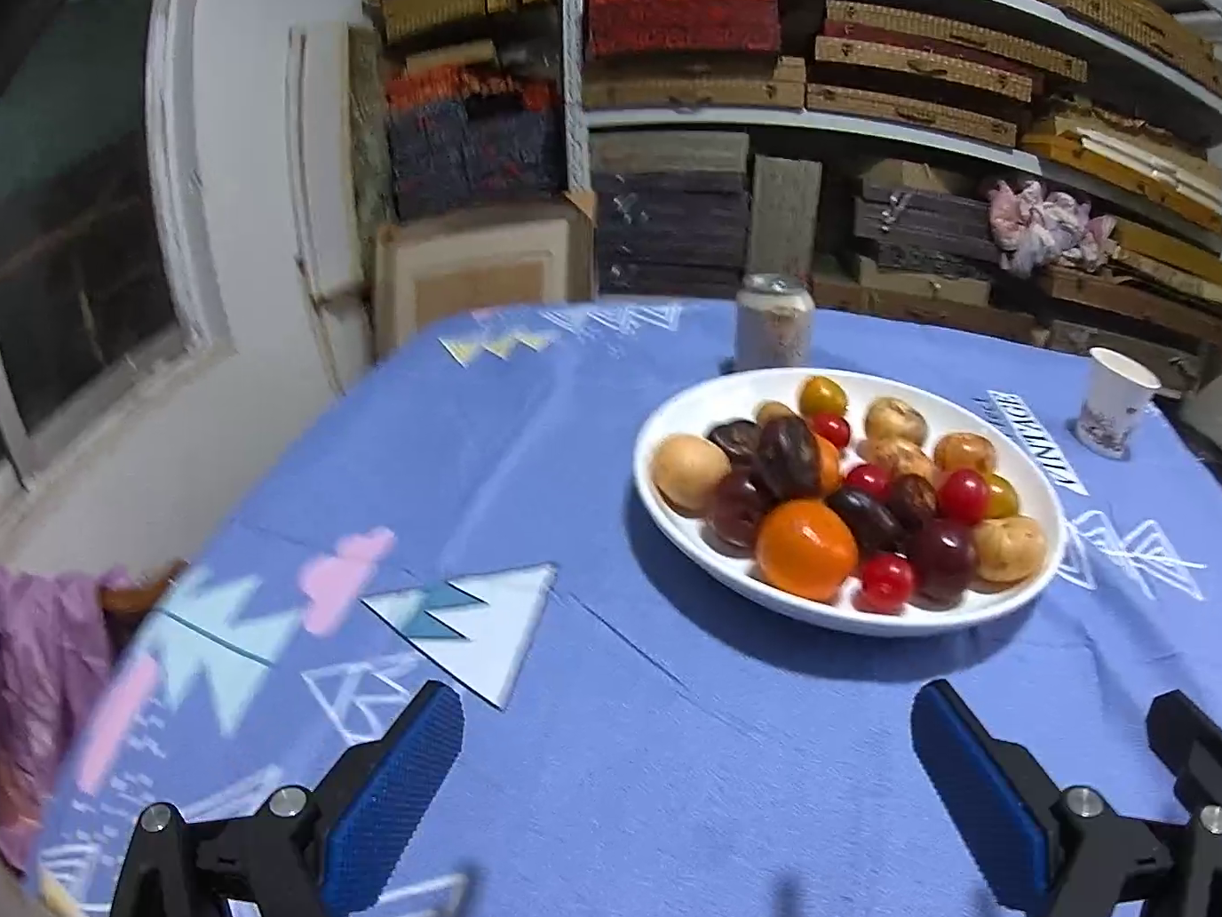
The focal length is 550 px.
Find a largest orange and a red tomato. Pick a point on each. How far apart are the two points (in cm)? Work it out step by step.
Largest orange: pixel (805, 548), depth ≈ 23.5 cm
Red tomato: pixel (962, 497), depth ≈ 25.9 cm
Difference across the image ≈ 9.6 cm
Depth difference = 25.9 - 23.5 = 2.4 cm
Straight-line distance = √(difference across the image² + depth difference²) = √(9.6² + 2.4²) = 9.9 cm
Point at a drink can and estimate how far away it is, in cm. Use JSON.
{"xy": [774, 304], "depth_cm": 40.3}
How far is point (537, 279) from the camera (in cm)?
122.7
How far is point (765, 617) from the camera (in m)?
0.26
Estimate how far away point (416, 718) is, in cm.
9.1
